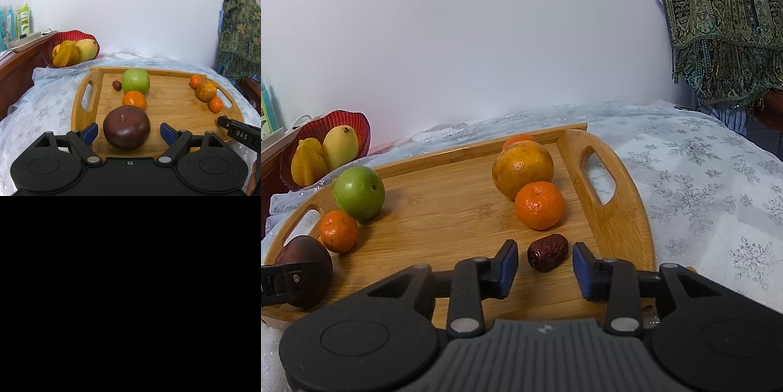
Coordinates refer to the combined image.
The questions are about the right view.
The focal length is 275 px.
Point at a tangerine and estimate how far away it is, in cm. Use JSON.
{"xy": [539, 205], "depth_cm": 19.2}
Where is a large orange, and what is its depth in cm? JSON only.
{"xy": [522, 168], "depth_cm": 21.4}
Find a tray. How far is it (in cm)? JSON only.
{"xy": [462, 199], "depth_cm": 25.7}
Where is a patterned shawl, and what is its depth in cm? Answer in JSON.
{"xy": [737, 20], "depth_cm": 43.9}
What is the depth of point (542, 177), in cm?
21.9
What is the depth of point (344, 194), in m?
0.215
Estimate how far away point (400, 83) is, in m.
0.558
